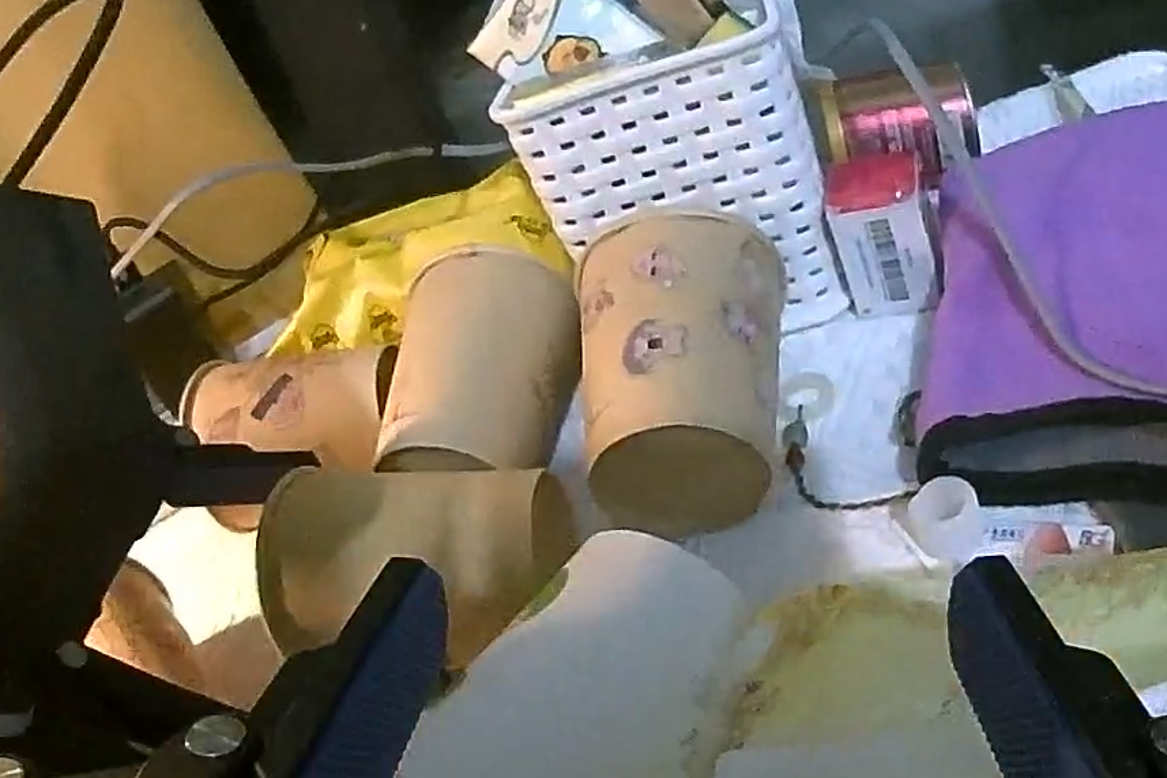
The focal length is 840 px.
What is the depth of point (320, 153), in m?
0.383
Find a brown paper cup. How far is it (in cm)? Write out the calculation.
Location: (681, 296)
Endpoints: (583, 374), (776, 374)
Size in pixels = 776 - 583 = 193 px
Real size: about 5.6 cm
Depth = focal length * real size / size in pixels = 840 * 5.6 / 193 = 24.4 cm
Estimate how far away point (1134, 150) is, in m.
0.263
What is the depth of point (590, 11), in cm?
27.1
